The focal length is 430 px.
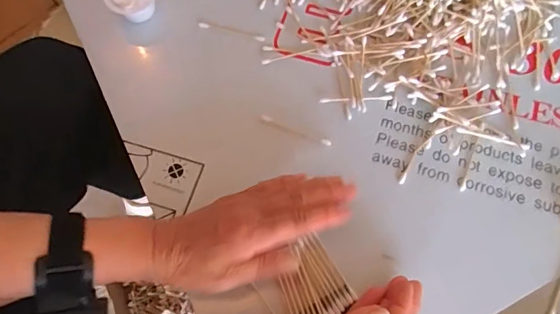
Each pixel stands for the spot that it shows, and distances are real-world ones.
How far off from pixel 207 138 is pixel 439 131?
0.715ft

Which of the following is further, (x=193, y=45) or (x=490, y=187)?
(x=193, y=45)

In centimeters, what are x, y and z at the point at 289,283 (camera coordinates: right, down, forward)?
(0.8, 10.9, 37.1)

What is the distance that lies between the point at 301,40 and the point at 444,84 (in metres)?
0.148

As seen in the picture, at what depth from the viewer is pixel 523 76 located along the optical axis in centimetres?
42.8

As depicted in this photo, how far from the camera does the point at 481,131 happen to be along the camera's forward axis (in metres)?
0.409

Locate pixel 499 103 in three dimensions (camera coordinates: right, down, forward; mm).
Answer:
(212, -51, 418)

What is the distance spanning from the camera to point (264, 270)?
0.314 m

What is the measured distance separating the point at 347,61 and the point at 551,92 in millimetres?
202

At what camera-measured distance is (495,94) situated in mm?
420

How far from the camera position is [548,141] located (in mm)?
408

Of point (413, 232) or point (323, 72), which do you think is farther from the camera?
point (323, 72)

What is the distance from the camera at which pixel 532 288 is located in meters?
0.362

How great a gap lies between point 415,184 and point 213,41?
0.248 meters

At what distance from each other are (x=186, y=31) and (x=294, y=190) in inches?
8.85

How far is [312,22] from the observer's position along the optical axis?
1.502ft

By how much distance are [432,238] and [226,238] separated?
0.619 feet

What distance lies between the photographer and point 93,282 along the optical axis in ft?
0.985

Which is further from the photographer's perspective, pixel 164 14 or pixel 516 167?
pixel 164 14

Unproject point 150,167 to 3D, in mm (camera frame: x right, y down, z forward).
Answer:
(-120, 10, 403)

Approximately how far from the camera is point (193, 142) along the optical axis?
411mm
